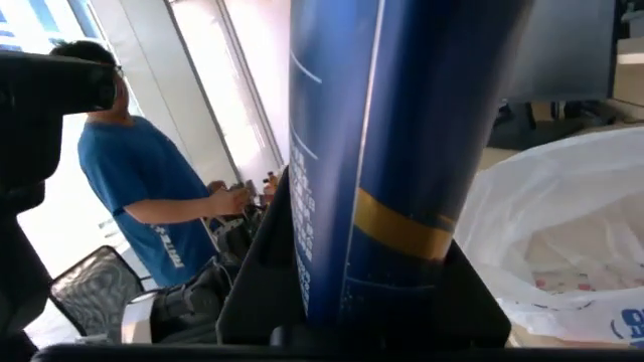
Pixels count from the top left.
The photo places the surface at [539, 185] at a depth of 37.1 centimeters.
The surface at [477, 243] appears at a camera distance of 39.8 centimeters.
Measured from the camera, the surface at [496, 282] is 36.5 centimeters away.
The surface at [530, 250] and the surface at [490, 193] are 10.3 centimeters apart.
The Euclidean distance from the surface at [477, 243] to the surface at [539, 185] measures 9.6 centimeters.
The 3D distance between the surface at [614, 225] and the surface at [496, 282] comes to 16.6 centimeters.
The z-distance from the camera to the surface at [539, 164] is 36.3 centimeters.
The surface at [530, 250] has a depth from the camera of 40.8 centimeters.
